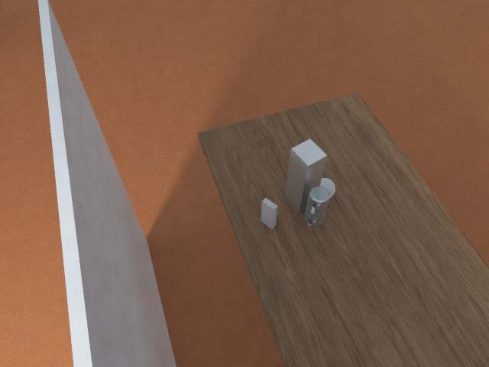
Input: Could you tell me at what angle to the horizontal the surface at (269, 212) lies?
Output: About 90 degrees.
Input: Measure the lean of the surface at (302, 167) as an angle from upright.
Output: About 1 degree.
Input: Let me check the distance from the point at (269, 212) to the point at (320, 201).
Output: About 14.2 centimeters.
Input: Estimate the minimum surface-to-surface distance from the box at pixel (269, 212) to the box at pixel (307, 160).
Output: About 8.1 centimeters.
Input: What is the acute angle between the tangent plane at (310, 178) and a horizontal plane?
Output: About 90 degrees.
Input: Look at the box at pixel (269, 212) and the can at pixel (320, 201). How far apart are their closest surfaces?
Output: About 8.6 centimeters.
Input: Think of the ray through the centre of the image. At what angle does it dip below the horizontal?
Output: About 54 degrees.
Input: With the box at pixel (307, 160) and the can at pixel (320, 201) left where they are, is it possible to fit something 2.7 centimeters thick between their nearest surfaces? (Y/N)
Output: N.
